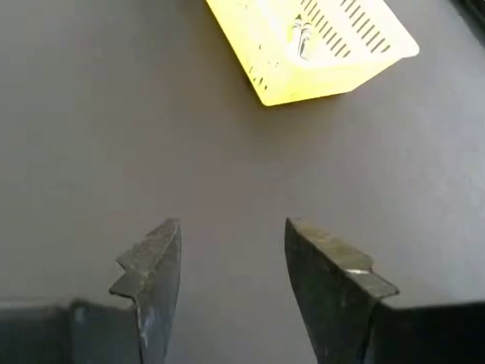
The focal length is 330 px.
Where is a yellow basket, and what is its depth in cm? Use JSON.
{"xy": [315, 46], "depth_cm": 28.9}
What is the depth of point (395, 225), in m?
0.23
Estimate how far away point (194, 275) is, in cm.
17.7
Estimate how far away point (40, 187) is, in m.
0.17
